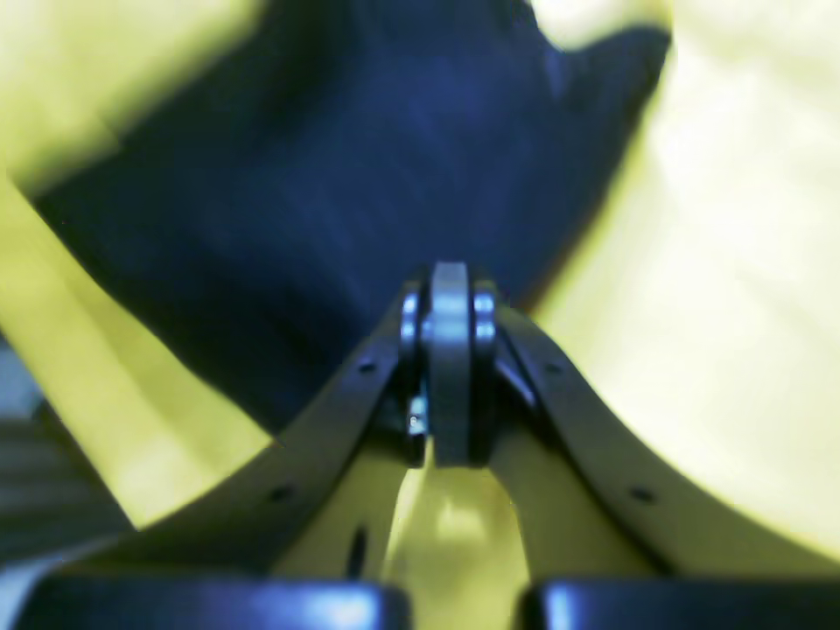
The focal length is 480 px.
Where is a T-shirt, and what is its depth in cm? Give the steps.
Pixel: (333, 218)
Edge pixels: (162, 341), (542, 34)
Span in pixels = sqrt((542 - 162)^2 + (341 - 34)^2) = 489 px
Actual span ≈ 26.8 cm
Depth = focal length * actual span / span in pixels = 480 * 26.8 / 489 = 26.3 cm
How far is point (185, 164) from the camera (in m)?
0.26
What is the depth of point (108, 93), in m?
0.27
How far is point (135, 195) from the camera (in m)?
0.25
